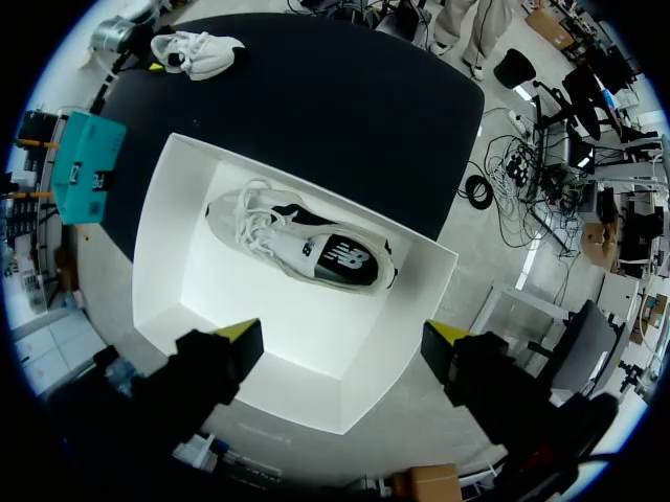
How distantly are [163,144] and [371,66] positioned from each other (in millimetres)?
459

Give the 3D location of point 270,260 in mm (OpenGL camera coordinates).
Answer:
(-83, -17, -257)

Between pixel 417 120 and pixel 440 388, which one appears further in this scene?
pixel 440 388

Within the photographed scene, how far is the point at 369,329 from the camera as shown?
0.37m

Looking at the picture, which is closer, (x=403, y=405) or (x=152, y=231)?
(x=152, y=231)

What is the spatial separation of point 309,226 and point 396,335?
18.6 centimetres

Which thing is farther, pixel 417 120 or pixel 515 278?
pixel 515 278

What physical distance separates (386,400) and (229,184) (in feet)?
5.13

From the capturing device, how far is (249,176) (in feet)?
1.10

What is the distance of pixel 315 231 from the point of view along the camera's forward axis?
24.7cm

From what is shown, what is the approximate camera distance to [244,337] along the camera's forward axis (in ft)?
0.28

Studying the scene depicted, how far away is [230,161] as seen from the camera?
0.977ft

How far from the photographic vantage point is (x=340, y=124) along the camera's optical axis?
326 millimetres

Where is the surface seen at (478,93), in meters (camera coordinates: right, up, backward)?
(0.294, 0.323, -0.310)

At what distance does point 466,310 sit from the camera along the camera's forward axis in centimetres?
115.8

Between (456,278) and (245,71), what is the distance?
131.1 cm

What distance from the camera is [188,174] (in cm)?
26.6
